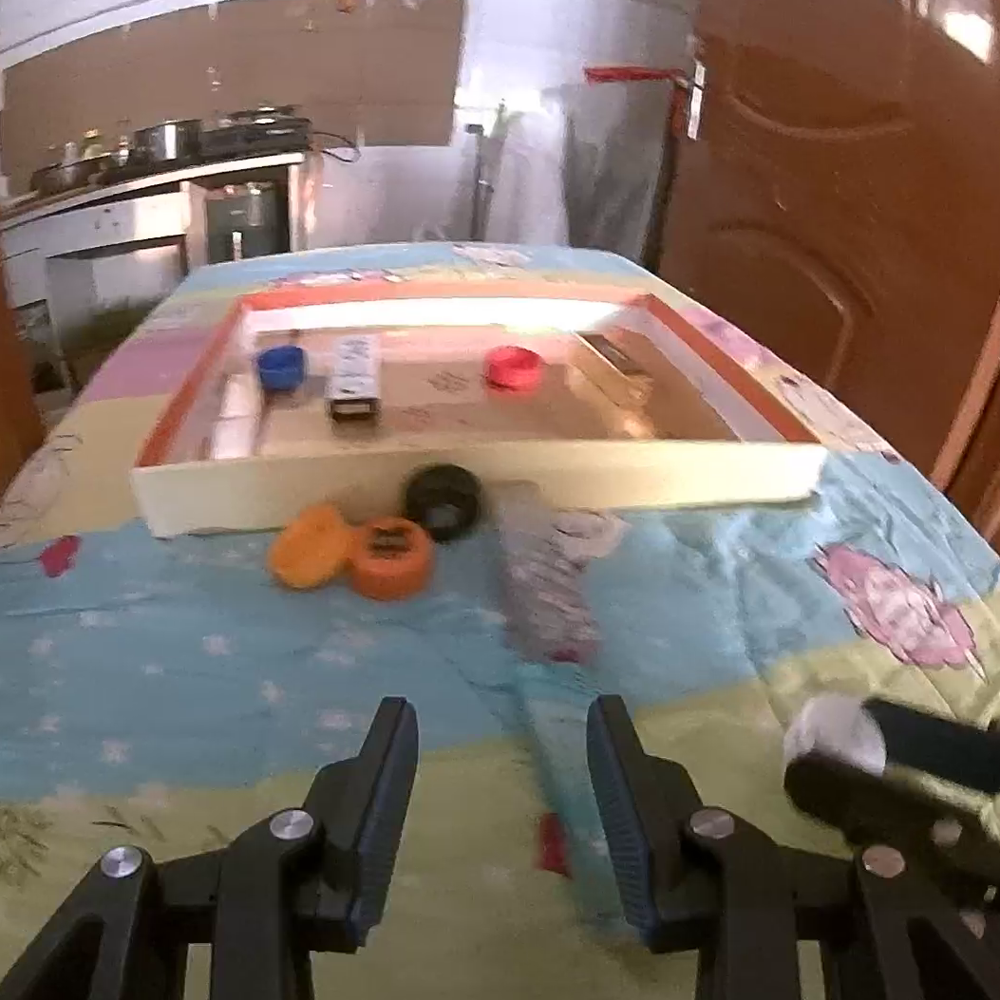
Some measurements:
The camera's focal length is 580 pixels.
* **the orange cap located at [394, 552] real width (cm):** 2.8
* **more distant of the blue cap located at [283, 367] / the orange cap located at [394, 552]:** blue cap
